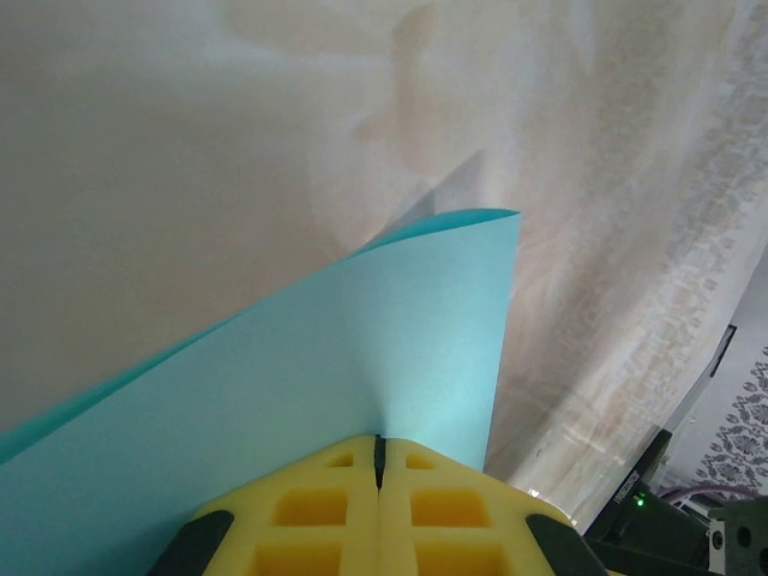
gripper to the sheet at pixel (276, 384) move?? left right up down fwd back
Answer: Left by 0.015 m; up by 0.029 m; back by 0.013 m.
